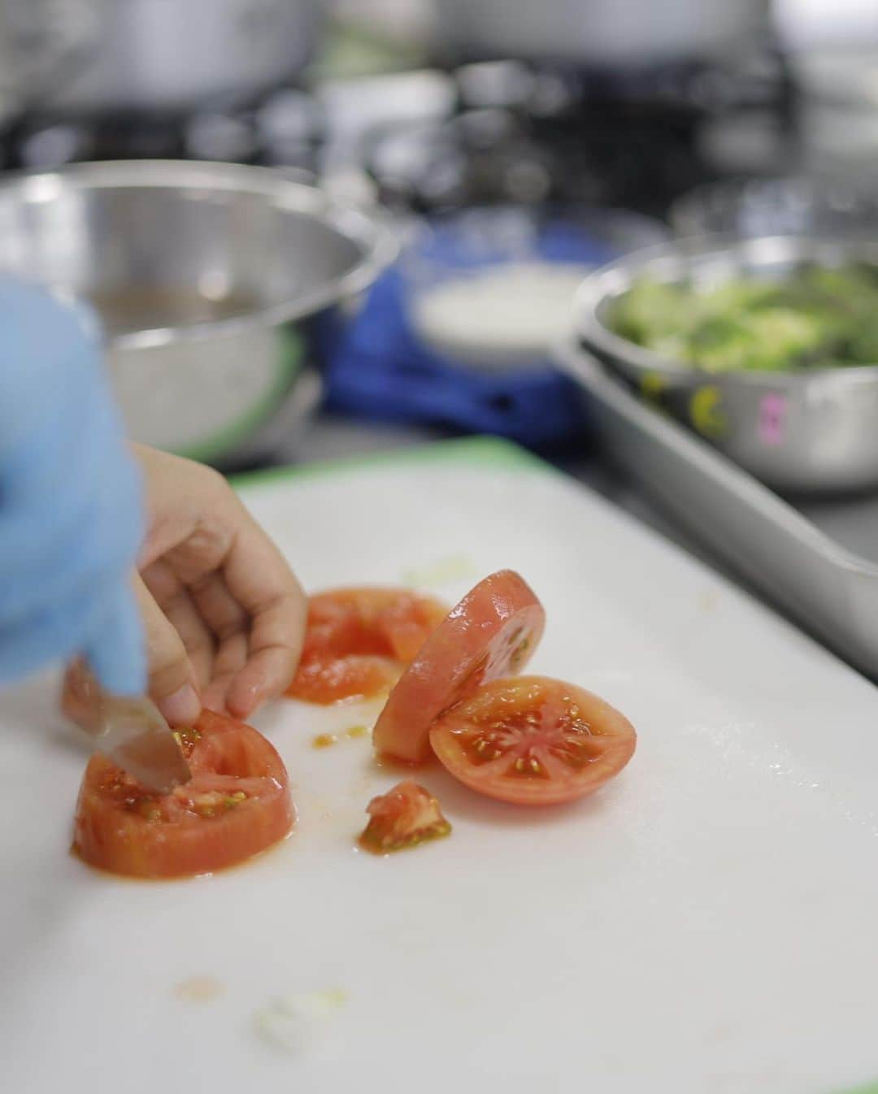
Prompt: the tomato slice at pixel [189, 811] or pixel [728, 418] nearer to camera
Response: The tomato slice at pixel [189, 811].

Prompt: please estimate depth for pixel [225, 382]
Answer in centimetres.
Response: Around 90.7 centimetres.

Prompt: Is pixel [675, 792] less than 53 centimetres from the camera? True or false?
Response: False

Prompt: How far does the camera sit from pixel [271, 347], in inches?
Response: Maybe 35.9 inches.

